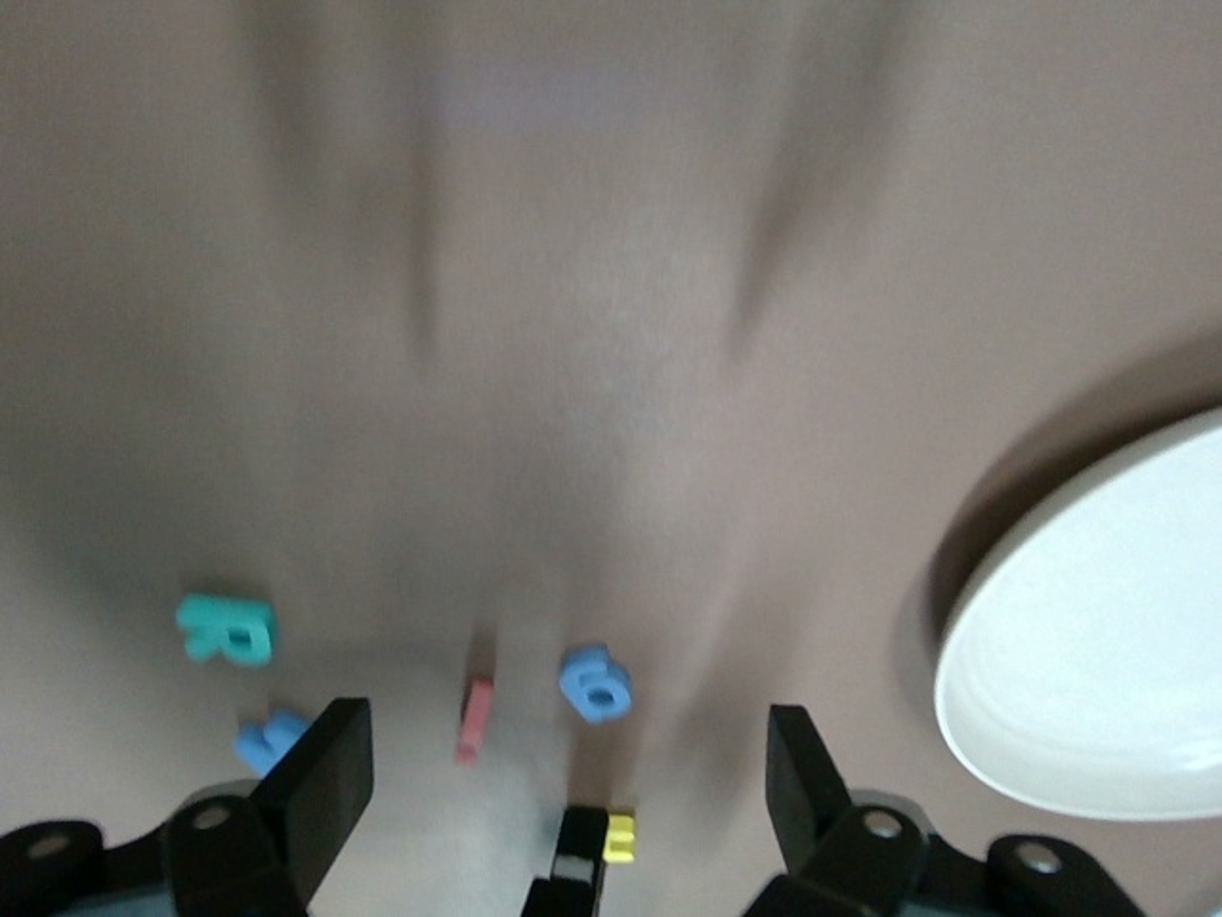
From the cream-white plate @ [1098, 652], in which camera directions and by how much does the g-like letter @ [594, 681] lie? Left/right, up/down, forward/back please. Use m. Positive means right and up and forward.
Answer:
[-0.186, -0.015, 0.016]
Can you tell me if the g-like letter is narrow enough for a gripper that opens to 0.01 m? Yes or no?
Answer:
No.
